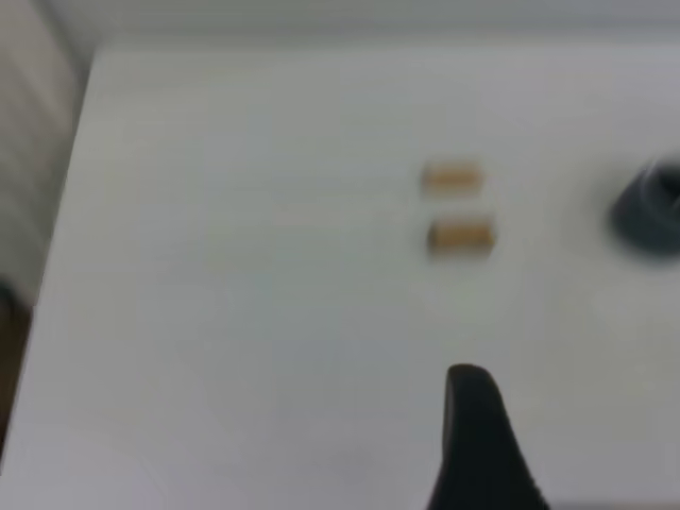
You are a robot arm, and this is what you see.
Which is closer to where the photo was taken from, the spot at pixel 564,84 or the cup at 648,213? The cup at 648,213
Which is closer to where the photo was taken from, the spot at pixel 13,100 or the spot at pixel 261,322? The spot at pixel 261,322
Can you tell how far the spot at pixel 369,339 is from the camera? 0.619 metres
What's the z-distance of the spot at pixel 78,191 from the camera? 0.701 metres
